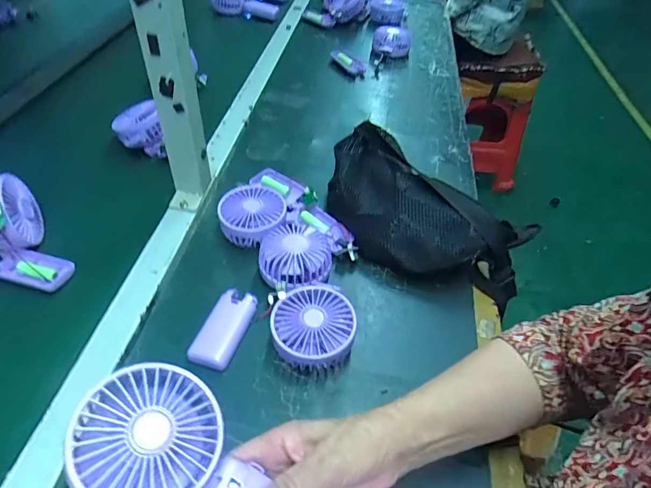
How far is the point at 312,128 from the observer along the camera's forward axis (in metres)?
0.782

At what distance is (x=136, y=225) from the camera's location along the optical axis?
44.00 inches

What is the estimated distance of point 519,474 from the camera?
1.242ft

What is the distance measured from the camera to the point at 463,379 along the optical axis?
1.104ft

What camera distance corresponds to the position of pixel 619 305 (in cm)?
31.9

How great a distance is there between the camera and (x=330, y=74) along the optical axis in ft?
3.088

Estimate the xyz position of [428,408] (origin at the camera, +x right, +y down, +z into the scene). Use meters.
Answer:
(0.076, 0.121, 0.315)

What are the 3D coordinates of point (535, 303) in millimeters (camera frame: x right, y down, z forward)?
(817, 233, 1665)

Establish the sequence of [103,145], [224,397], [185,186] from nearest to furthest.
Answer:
[224,397] < [185,186] < [103,145]

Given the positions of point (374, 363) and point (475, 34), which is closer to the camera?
point (374, 363)

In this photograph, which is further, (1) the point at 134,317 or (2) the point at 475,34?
(2) the point at 475,34

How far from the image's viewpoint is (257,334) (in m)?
0.476

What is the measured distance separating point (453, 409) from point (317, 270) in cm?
23.1

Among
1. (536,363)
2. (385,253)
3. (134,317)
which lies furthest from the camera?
(385,253)

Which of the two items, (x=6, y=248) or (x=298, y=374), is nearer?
(x=298, y=374)

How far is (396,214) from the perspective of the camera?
1.710 ft

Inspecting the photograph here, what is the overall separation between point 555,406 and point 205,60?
60.62 inches

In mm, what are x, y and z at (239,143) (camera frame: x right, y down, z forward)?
(-146, -170, 726)

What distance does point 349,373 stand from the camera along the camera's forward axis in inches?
17.63

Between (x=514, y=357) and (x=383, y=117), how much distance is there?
57.3cm

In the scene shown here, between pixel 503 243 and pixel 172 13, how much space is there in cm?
45.3

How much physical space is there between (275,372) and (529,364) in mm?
242

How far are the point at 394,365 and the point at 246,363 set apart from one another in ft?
0.519
